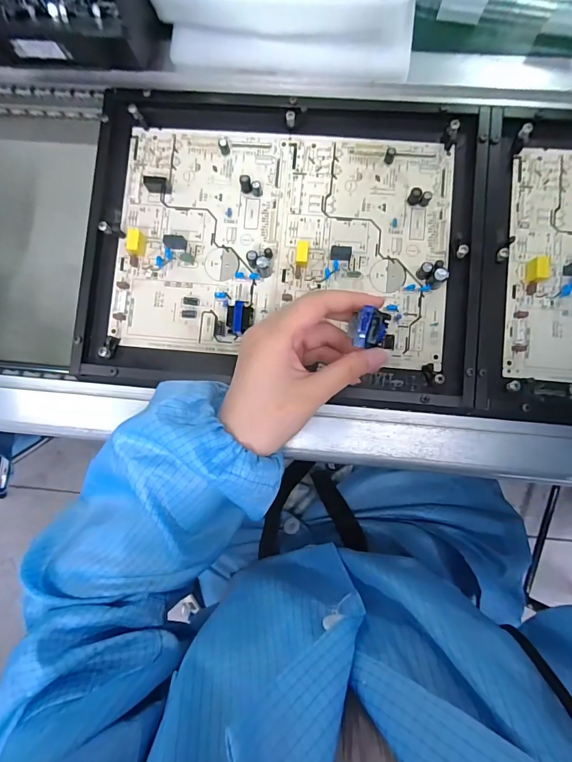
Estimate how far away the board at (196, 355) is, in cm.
34.0
